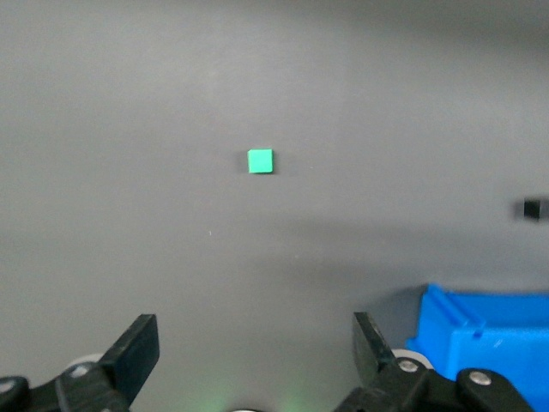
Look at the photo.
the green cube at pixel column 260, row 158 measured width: 39 millimeters
